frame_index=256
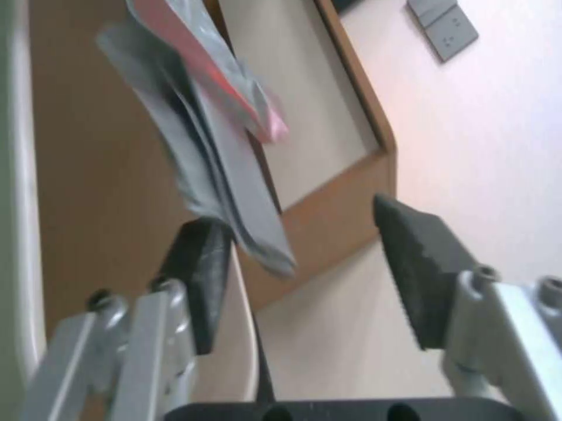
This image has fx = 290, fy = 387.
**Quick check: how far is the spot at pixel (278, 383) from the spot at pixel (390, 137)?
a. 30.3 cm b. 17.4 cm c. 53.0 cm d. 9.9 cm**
c

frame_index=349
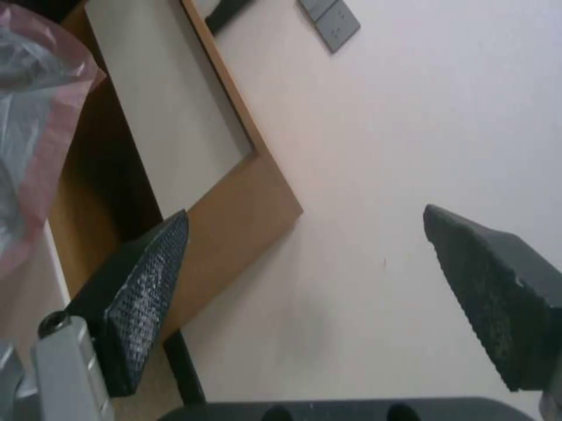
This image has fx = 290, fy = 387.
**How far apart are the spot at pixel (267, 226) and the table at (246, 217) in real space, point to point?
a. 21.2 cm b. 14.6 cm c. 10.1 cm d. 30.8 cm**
c

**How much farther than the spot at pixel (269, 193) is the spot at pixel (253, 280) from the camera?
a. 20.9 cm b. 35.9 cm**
a

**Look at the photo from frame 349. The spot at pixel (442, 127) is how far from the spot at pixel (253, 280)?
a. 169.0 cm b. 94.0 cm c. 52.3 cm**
c

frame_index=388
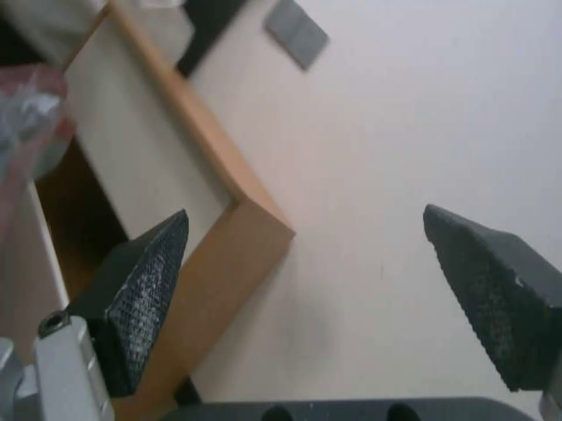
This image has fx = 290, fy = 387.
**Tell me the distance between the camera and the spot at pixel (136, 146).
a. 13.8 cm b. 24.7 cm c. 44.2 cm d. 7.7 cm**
c

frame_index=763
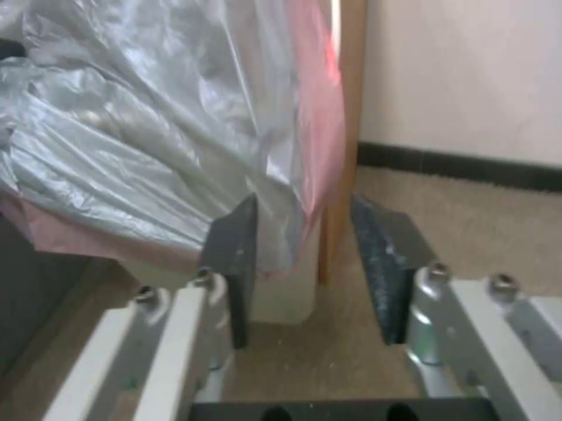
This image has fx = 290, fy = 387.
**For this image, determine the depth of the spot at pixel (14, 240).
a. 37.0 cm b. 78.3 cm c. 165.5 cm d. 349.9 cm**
a

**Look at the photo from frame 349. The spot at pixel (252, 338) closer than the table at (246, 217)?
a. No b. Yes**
a

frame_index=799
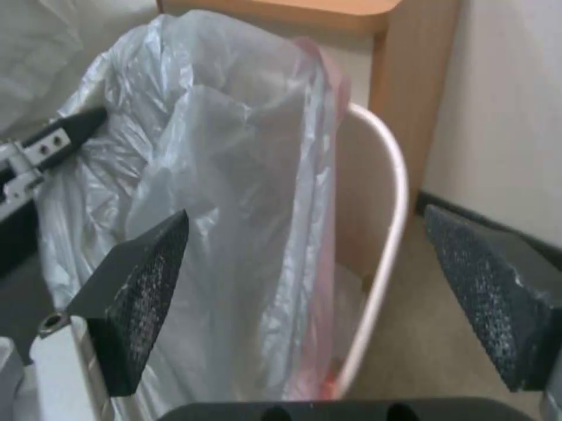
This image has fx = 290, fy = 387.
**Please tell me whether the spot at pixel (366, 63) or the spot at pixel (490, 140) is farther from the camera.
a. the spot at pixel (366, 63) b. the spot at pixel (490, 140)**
b

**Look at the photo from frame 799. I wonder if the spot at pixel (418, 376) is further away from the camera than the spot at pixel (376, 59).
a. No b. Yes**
b

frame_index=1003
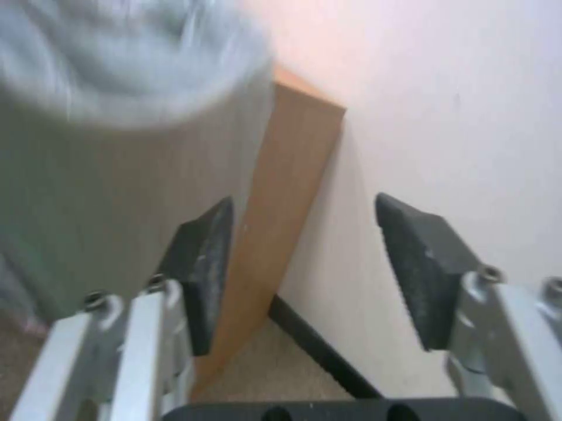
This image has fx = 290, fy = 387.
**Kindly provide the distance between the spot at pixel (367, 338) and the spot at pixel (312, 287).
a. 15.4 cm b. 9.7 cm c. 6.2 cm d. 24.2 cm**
a

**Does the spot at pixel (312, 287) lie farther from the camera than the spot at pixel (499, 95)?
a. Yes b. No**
a

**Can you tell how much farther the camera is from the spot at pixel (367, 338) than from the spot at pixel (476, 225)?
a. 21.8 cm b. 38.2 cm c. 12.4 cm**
c

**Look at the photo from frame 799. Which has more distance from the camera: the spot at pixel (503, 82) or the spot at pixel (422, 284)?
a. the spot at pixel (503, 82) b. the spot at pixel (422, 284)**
b

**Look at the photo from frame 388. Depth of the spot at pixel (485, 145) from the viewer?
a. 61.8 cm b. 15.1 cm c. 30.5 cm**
a

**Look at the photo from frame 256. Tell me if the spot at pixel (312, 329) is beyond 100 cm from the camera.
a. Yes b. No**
b

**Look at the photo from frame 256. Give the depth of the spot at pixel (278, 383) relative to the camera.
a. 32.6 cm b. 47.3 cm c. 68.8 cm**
c

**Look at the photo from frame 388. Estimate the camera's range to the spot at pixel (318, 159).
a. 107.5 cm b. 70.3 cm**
b

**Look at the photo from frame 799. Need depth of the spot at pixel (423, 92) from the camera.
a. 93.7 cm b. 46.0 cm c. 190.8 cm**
b

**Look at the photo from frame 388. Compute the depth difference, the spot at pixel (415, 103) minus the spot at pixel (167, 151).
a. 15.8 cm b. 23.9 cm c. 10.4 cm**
b

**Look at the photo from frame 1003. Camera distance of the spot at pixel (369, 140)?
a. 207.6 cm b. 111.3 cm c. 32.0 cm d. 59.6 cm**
d

